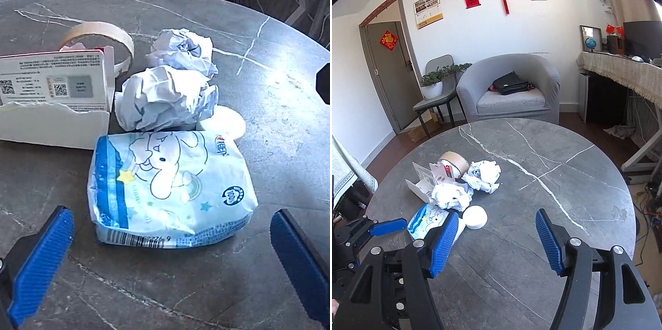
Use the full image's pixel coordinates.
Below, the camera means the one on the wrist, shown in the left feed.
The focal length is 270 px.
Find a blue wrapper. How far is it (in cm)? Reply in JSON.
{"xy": [172, 188], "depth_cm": 12.7}
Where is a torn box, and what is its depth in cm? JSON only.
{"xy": [50, 109], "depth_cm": 12.9}
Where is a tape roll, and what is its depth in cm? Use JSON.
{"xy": [102, 39], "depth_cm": 16.7}
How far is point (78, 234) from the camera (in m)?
0.118
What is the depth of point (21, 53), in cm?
21.3
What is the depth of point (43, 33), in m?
0.239
